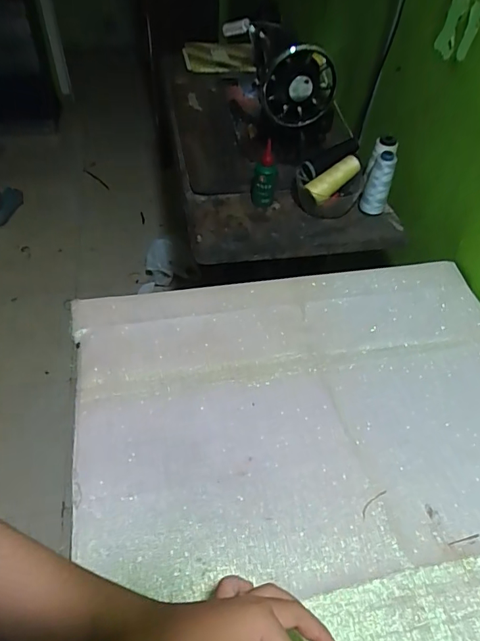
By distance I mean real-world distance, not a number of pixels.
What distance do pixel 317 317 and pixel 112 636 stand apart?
0.467 metres

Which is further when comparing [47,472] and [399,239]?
[47,472]

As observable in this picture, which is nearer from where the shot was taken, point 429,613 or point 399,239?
point 429,613

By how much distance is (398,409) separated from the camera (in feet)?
1.886

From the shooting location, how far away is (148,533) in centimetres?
46.9

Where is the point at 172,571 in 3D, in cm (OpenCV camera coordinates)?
(-6.6, 24.7, 44.9)

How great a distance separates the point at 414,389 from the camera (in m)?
0.593

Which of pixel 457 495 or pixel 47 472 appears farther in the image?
pixel 47 472

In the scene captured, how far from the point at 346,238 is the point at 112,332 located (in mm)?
424

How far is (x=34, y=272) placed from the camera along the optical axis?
171.0 cm

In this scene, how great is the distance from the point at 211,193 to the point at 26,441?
35.88 inches

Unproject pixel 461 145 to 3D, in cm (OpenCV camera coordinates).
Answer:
(34.7, -27.3, 71.1)

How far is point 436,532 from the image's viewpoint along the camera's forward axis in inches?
18.85

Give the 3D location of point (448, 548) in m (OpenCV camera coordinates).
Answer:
(0.215, 0.235, 0.470)

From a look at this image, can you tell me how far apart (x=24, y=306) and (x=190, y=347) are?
3.977 ft

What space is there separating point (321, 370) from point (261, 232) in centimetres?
29.1

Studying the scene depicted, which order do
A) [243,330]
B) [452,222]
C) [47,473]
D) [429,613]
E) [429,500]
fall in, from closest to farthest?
[429,613], [429,500], [243,330], [452,222], [47,473]

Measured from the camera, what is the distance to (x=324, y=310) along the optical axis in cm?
66.5

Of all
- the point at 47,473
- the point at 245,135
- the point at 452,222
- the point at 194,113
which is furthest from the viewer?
the point at 47,473

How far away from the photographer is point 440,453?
21.27 inches

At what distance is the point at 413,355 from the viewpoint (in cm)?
62.8

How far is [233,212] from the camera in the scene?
0.822 meters

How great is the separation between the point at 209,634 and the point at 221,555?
7.00 inches
